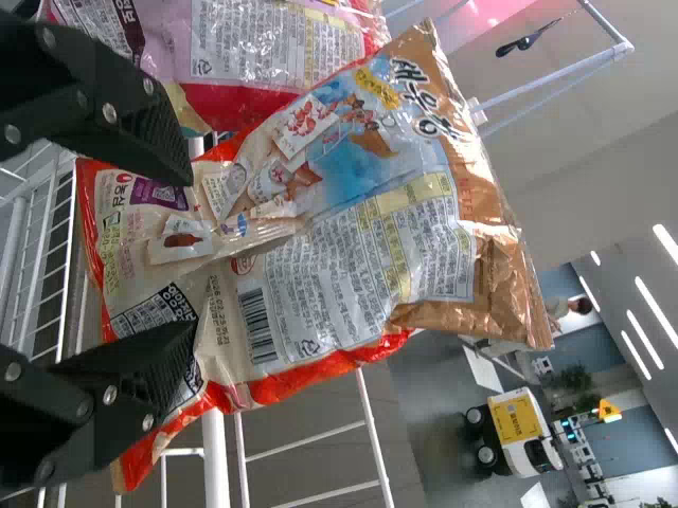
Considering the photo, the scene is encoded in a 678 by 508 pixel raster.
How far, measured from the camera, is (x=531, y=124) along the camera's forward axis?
4.295ft

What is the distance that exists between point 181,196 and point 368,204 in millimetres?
99

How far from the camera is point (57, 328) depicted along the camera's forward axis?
1.225ft

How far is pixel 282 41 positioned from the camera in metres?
0.24

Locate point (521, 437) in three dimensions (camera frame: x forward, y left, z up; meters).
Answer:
(3.807, -1.635, -1.718)

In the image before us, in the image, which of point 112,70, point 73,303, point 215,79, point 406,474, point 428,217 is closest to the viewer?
point 112,70

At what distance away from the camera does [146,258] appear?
0.18 meters

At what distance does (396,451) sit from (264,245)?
2.744ft

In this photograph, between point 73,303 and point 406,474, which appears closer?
point 73,303

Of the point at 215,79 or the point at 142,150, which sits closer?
the point at 142,150

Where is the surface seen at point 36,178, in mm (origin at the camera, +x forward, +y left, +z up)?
(467, 347, 83)

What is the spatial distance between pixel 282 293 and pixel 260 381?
38mm

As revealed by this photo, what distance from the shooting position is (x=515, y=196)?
1286mm

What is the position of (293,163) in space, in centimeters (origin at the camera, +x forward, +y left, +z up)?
(19.2, 2.3, 4.1)

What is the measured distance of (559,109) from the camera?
1.28 metres

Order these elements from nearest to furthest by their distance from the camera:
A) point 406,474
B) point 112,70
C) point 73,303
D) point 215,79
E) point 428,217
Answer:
point 112,70 < point 428,217 < point 215,79 < point 73,303 < point 406,474

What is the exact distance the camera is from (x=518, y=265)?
6.58 inches

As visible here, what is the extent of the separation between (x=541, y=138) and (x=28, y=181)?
1289mm

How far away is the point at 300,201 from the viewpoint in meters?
0.18

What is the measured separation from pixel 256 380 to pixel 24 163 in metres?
0.46

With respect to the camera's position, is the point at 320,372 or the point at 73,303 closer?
the point at 320,372

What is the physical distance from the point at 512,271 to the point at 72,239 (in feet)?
1.36

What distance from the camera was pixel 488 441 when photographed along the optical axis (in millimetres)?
3963
